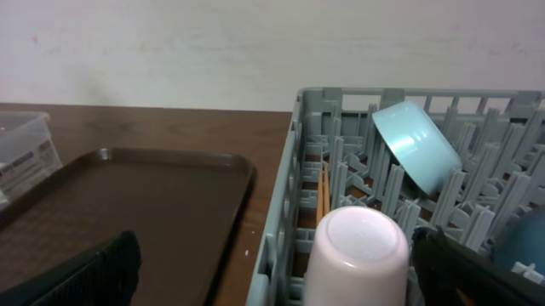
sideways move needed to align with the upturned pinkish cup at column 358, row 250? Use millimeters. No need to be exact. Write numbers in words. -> Fifty-three millimetres to the right.
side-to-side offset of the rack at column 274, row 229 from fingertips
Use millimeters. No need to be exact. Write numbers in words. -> Three millimetres to the right.
